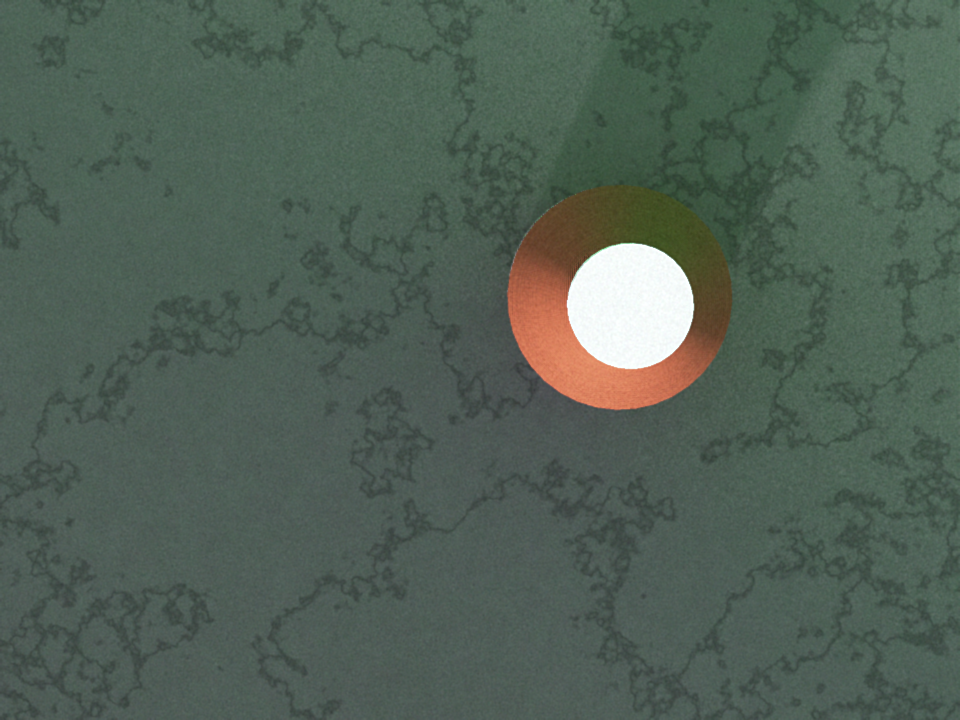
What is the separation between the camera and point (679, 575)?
3.469 ft

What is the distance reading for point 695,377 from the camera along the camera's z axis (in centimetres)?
91.5

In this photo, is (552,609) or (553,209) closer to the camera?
(553,209)

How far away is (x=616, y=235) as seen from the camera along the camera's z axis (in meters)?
0.879

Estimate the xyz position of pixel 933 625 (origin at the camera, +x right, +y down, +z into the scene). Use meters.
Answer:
(0.140, 0.082, 1.057)

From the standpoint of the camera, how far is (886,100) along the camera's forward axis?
1.051 m

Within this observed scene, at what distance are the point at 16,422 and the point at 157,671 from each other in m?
0.088

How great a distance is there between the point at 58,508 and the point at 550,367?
0.713ft

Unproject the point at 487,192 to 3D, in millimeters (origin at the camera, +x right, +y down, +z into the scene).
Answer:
(2, -51, 1053)

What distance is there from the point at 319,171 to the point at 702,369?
187mm

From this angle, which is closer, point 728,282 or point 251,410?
point 728,282

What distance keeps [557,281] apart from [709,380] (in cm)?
18.2

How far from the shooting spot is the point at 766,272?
1.053 m

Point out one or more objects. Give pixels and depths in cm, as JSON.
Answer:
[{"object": "bottle", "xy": [619, 296], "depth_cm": 82.3}]

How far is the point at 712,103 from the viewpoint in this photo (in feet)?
3.449

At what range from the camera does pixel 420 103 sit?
105.2cm

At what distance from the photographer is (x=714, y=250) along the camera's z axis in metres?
0.909
